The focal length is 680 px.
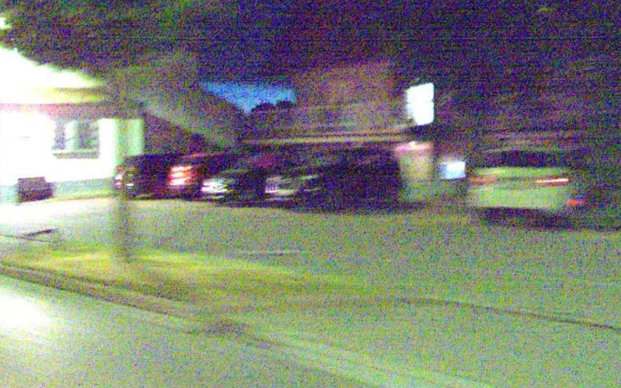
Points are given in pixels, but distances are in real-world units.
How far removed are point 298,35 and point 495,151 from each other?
19.9 meters

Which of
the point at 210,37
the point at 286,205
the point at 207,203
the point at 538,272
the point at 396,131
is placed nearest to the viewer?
the point at 538,272

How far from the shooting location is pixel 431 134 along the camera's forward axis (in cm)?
2498

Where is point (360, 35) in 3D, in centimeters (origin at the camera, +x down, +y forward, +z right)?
(-627, 2746, 206)

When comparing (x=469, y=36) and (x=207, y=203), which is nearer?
(x=469, y=36)

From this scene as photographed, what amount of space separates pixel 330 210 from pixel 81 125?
13.6m

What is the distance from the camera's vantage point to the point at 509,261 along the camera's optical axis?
856 centimetres

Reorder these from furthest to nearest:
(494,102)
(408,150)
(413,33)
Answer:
(408,150) > (494,102) > (413,33)

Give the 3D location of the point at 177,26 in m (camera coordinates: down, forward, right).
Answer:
(-2.26, 9.50, -1.82)

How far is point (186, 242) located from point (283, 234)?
5.63ft

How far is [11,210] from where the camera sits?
71.1ft

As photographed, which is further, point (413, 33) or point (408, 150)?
point (408, 150)

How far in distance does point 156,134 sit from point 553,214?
2153cm

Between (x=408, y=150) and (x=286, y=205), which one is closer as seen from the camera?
(x=286, y=205)

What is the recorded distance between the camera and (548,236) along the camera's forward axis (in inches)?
404

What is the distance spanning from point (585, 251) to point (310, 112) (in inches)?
852

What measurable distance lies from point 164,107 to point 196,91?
5.80 feet

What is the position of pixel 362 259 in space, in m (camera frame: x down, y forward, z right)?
(0.88, 9.45, 0.73)

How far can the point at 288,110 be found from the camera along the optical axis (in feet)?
93.5

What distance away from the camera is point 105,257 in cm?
1027

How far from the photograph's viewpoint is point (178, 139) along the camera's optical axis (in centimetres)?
3116

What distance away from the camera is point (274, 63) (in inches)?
1211

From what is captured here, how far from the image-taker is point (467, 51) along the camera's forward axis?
49.0ft
